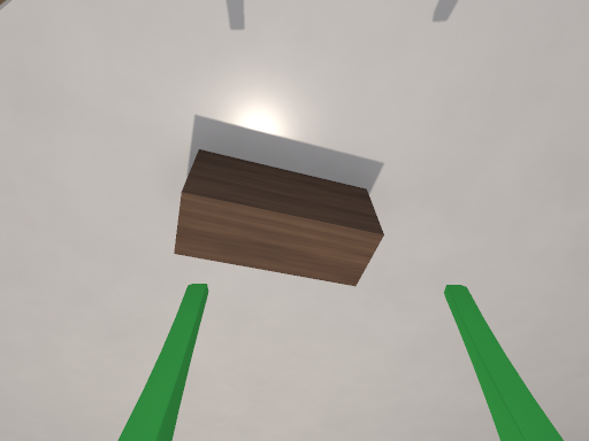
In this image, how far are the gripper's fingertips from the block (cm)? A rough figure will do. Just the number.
9
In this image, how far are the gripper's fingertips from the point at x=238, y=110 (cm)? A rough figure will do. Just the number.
15
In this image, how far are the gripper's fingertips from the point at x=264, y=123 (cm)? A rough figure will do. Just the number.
14
